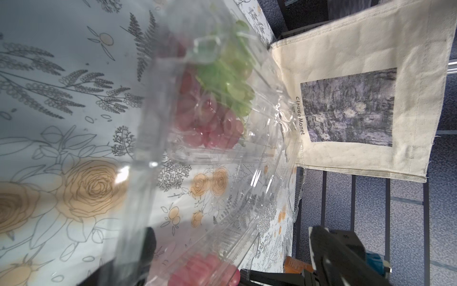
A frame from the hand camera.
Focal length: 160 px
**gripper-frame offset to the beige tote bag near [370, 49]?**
Right by 245 millimetres, up by 96 millimetres and forward by 256 millimetres.

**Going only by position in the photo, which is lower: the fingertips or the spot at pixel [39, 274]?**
The spot at pixel [39, 274].

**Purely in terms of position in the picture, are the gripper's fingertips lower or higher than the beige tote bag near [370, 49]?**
Lower.

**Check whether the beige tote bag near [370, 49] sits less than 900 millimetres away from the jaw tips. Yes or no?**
Yes.

